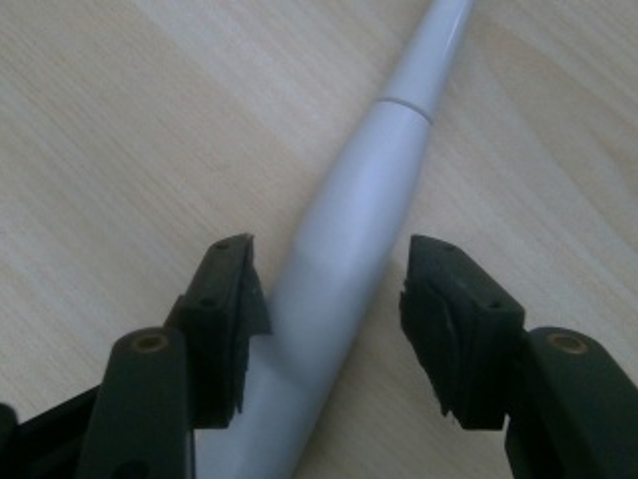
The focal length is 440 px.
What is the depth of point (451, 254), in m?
0.085
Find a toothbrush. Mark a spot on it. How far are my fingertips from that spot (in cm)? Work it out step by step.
Where the fingertips would meet: at (324, 264), depth ≈ 11.2 cm
Toothbrush: at (335, 262), depth ≈ 8.8 cm
Forward = object depth - fingertip depth = 8.8 - 11.2 = -2.4 cm
Right of the fingertips ≈ 0.0 cm
Down from the fingertips ≈ -0.2 cm
Total distance = √(forward² + right² + down²) = √((-2.4)² + 0.0² + (-0.2)²) = 2.4 cm
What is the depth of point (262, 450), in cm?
8.6
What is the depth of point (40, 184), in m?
0.131
